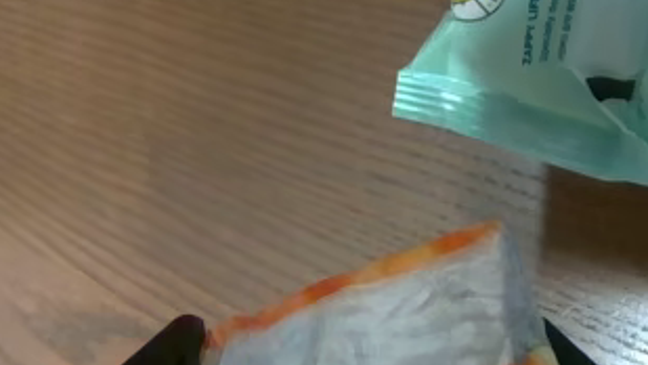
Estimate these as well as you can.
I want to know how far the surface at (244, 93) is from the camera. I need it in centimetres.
19.4
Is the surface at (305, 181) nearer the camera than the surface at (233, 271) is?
yes
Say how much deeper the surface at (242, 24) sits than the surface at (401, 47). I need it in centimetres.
2.7
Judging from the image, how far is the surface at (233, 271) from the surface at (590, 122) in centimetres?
13.3
